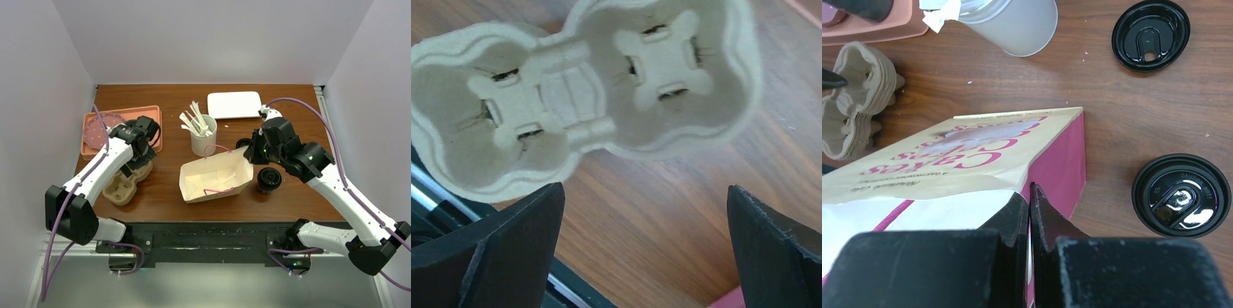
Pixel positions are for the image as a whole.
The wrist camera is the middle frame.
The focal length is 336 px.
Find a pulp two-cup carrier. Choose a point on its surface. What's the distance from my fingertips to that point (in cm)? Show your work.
Where the fingertips would meet: at (643, 194), depth ≈ 14.8 cm
Pulp two-cup carrier: at (596, 93), depth ≈ 19.1 cm
Ahead = object depth − fingertip depth = 19.1 − 14.8 = 4.3 cm
Right of the fingertips ≈ -2.9 cm
Down from the fingertips ≈ -5.0 cm
Straight-line distance = √(ahead² + right² + down²) = √(4.3² + (-2.9)² + (-5.0)²) = 7.2 cm
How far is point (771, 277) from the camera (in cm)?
9.2
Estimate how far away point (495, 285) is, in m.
0.087
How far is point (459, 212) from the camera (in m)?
0.306
